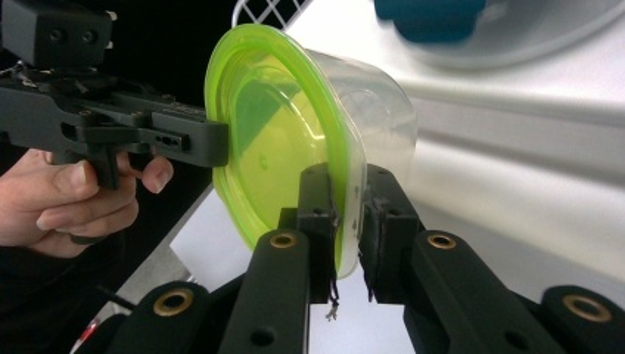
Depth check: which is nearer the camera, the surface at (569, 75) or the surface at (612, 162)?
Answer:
the surface at (569, 75)
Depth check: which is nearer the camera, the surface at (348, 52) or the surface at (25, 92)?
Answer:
the surface at (25, 92)
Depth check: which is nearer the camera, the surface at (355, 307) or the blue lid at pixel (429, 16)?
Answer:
the blue lid at pixel (429, 16)
